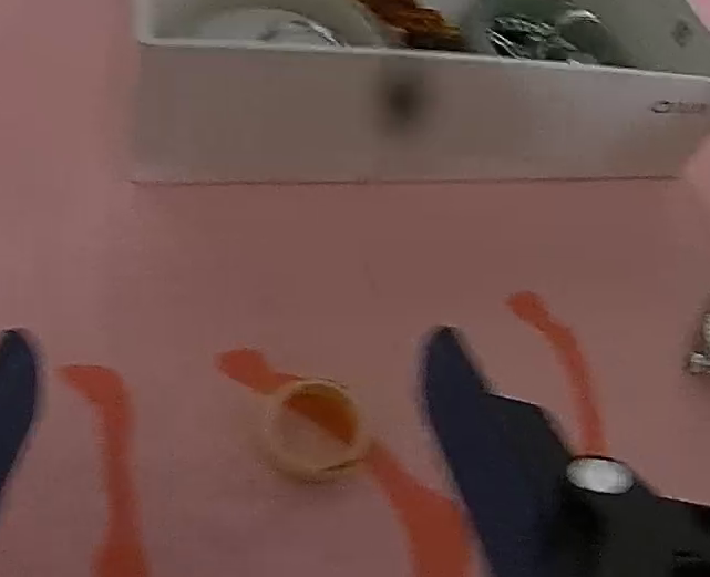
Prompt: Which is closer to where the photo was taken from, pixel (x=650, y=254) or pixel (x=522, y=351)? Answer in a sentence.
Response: Of pixel (x=522, y=351) and pixel (x=650, y=254), the one nearer the lens is pixel (x=522, y=351).

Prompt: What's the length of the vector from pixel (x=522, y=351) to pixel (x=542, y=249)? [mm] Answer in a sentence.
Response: Pixel (x=542, y=249) lies at a distance from pixel (x=522, y=351) of about 34 millimetres.

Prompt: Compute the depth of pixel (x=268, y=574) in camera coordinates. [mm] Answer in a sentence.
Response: From the viewpoint of this photo, pixel (x=268, y=574) is 127 millimetres away.

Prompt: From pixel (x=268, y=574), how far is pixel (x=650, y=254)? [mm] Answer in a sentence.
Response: The direct distance between pixel (x=268, y=574) and pixel (x=650, y=254) works out to 146 millimetres.

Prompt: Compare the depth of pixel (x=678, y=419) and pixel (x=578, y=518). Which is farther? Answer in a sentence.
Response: As for pixel (x=678, y=419) and pixel (x=578, y=518), the farther away is pixel (x=678, y=419).

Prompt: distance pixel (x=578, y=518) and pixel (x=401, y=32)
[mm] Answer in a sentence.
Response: The straight-line distance between pixel (x=578, y=518) and pixel (x=401, y=32) is 161 millimetres.

